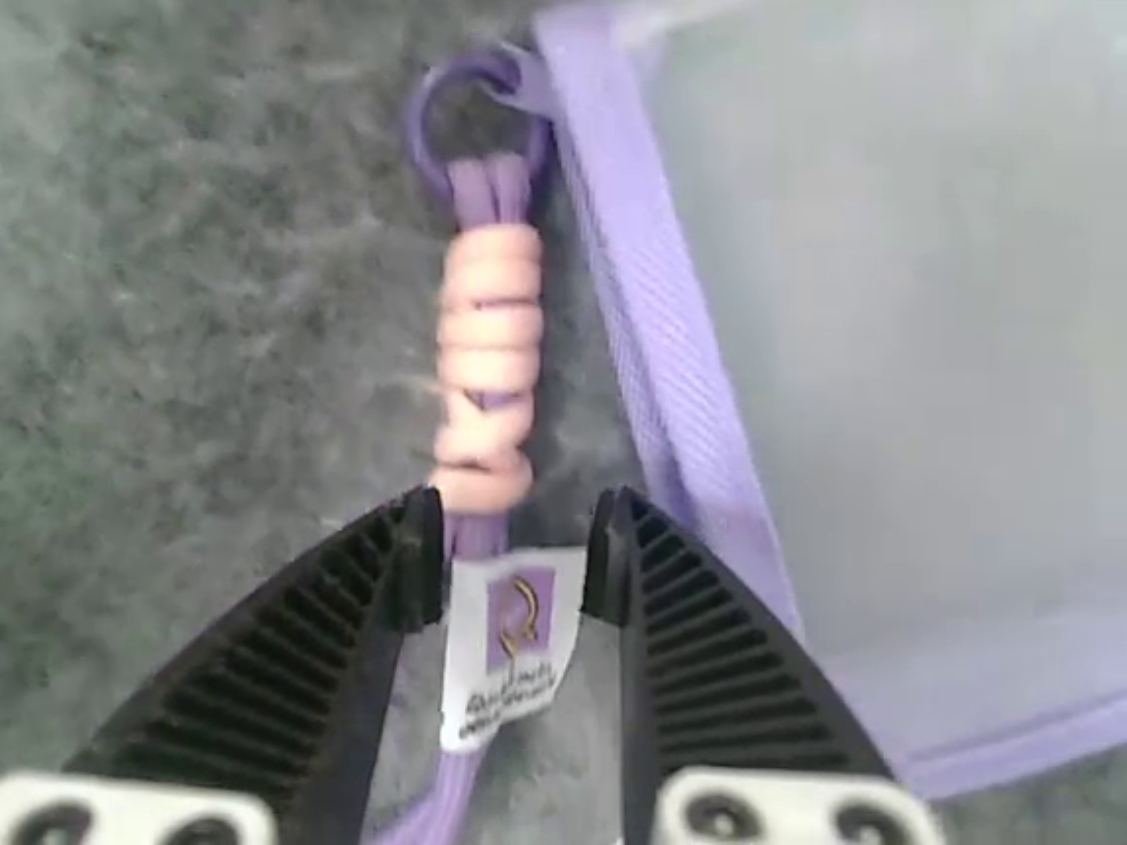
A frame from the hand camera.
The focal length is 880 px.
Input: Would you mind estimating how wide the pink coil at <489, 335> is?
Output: 1.5 centimeters
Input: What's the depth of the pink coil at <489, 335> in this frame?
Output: 12.4 centimeters
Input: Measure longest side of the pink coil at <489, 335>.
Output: 4.2 centimeters
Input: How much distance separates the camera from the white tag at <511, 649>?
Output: 13.8 centimeters
